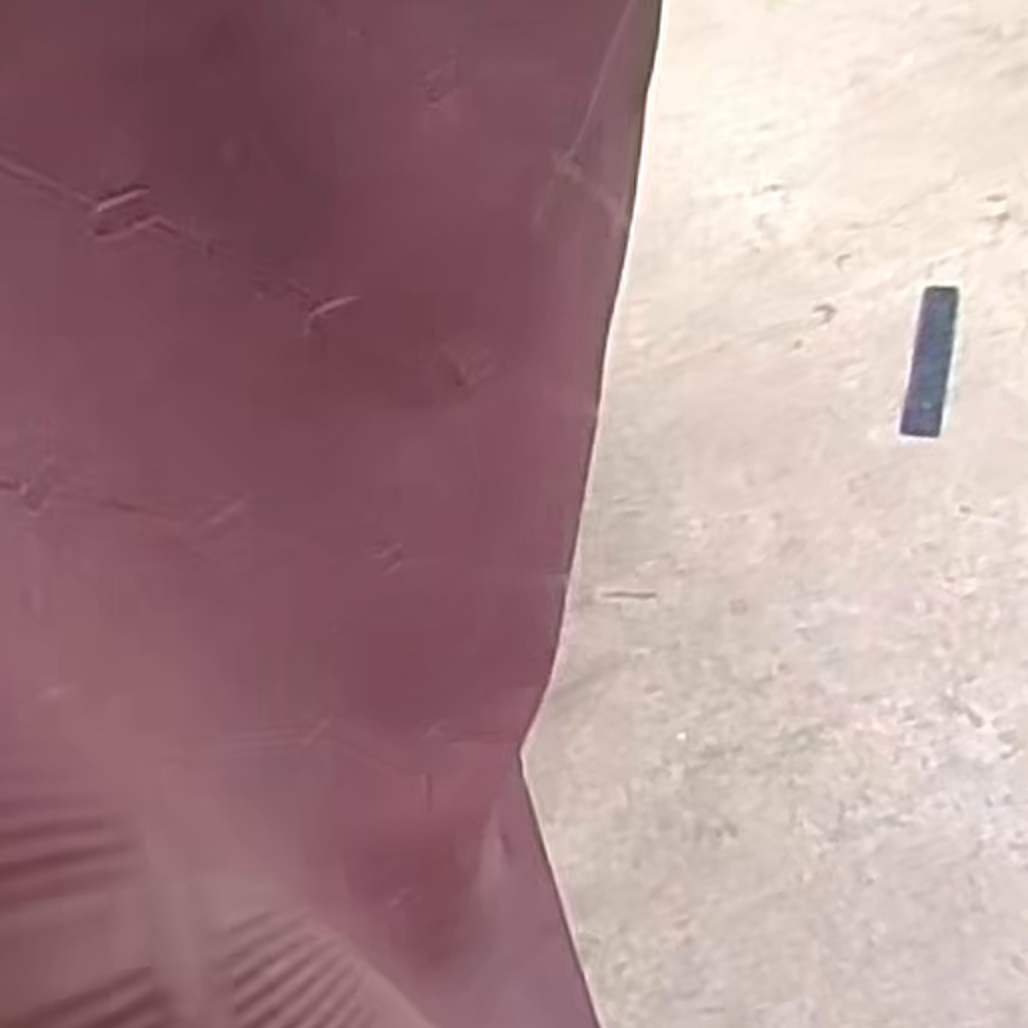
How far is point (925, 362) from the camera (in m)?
0.938
